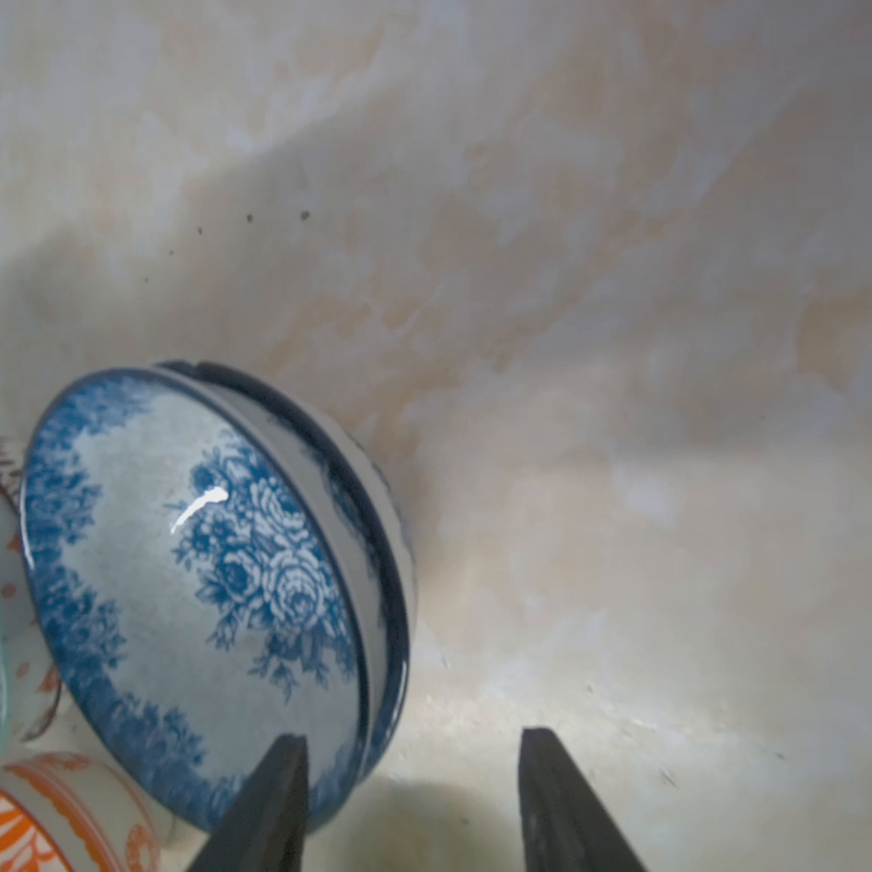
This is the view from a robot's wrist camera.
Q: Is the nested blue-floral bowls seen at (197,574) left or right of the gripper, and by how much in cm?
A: 7.2 cm left
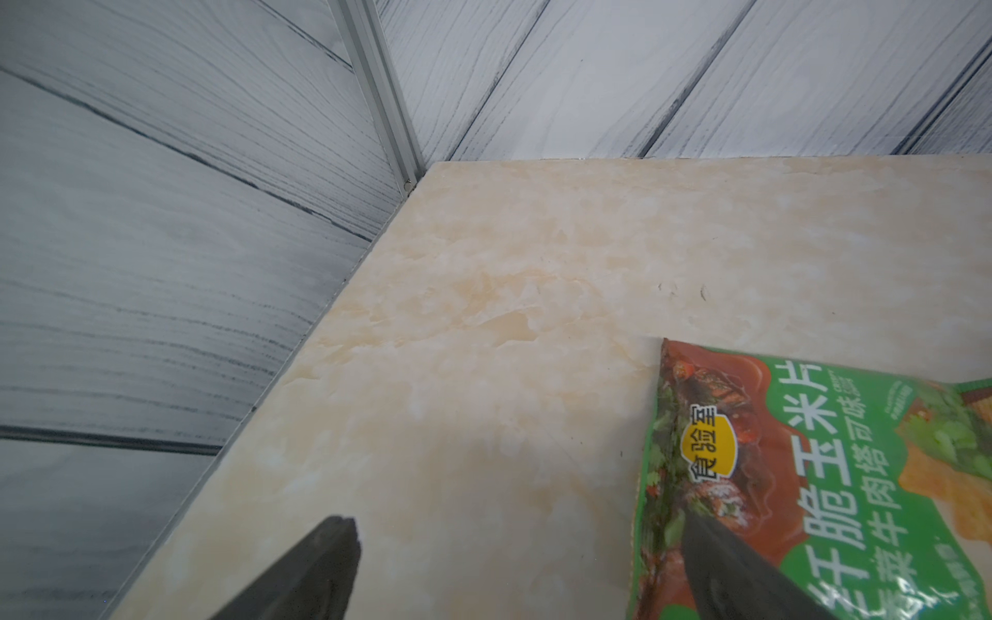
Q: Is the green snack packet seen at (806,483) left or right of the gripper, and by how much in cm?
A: 10.9 cm right
